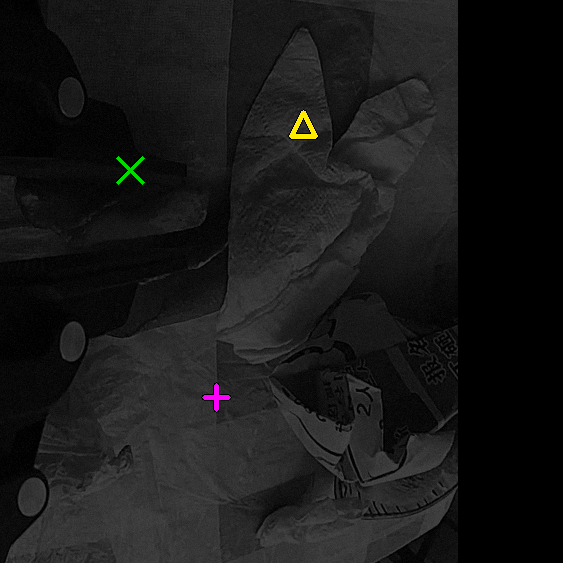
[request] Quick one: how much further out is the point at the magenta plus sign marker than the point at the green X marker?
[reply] 106 mm
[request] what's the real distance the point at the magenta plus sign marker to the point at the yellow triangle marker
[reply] 112 mm
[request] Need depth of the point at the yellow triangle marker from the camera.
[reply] 161 mm
